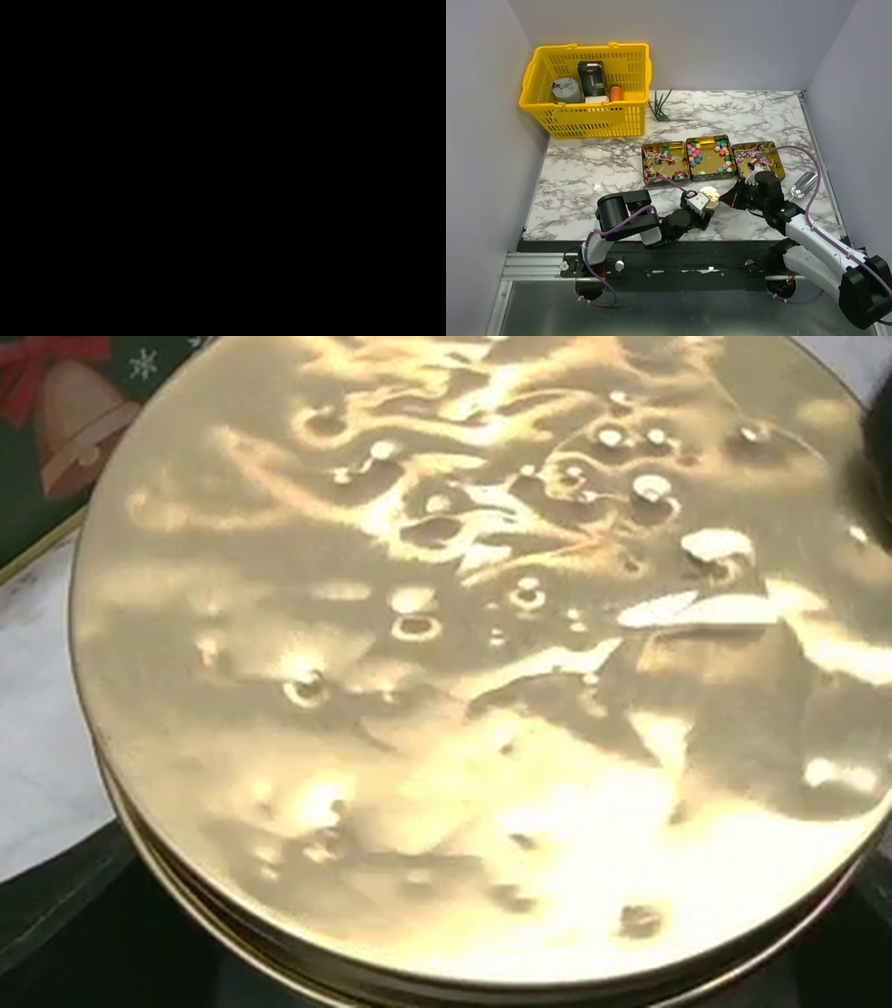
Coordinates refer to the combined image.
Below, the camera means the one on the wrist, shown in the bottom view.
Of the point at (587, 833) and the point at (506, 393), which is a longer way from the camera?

the point at (506, 393)

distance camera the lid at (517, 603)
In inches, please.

~3.7 inches

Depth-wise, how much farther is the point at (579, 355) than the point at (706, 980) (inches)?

~0.9 inches

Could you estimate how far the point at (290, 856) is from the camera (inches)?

~3.3 inches

